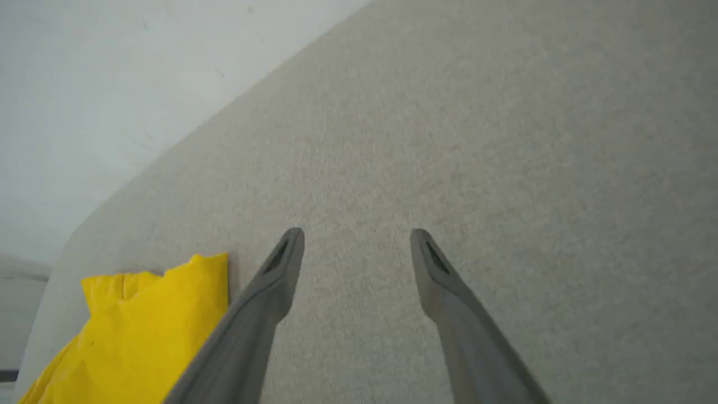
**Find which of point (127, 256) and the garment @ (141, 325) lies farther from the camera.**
point (127, 256)

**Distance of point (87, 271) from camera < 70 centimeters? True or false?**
true

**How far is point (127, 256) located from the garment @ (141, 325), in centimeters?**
14.4 centimeters

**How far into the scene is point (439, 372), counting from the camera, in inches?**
5.6 inches

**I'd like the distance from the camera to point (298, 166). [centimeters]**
24.3 centimeters

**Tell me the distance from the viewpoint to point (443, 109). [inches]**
7.9 inches

